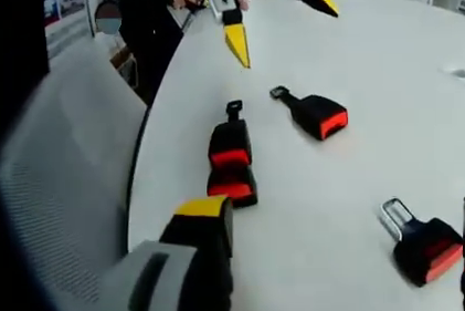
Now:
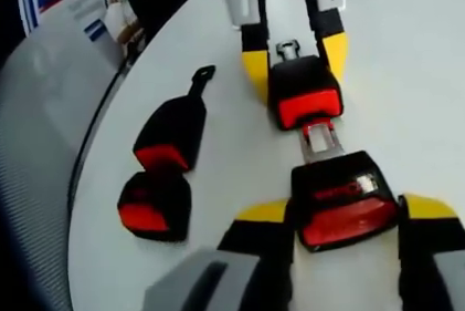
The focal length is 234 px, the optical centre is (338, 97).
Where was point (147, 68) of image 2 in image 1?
[173, 100]
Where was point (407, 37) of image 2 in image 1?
[374, 74]
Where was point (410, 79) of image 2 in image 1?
[376, 104]
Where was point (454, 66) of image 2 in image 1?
[406, 94]
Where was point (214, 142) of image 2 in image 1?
[260, 148]
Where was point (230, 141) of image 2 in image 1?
[271, 147]
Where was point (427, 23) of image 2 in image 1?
[389, 62]
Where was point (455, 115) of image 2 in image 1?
[405, 124]
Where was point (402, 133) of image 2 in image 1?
[373, 135]
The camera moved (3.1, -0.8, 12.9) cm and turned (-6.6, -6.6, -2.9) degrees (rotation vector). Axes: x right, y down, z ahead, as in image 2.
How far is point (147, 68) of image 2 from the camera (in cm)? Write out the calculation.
Same point in image 1: (173, 100)
Lens distortion: too large to triangulate
Estimated depth ~ 28.4 cm
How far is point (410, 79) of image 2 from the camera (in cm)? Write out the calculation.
Same point in image 1: (376, 104)
Lens distortion: small
With the camera's turn undone = (376, 104) rotated by (6.6, 6.6, 2.9) degrees = (405, 79)
Parallax in x = 405 - 410 = -5 px, too small to triangulate
Estimated depth ~ 21.7 cm
